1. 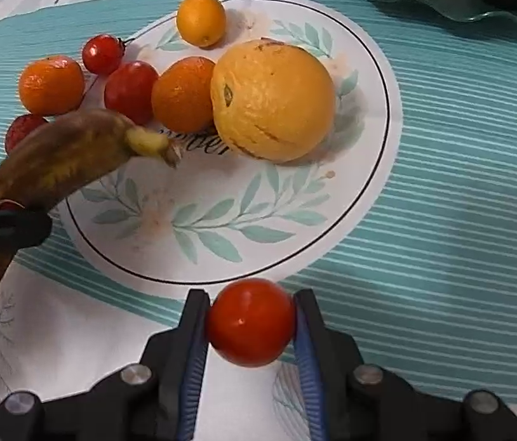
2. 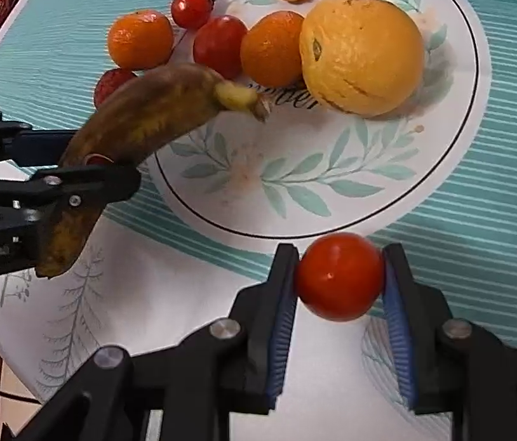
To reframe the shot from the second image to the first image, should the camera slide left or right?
right
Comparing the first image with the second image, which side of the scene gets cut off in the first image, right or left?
left
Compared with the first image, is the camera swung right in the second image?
no
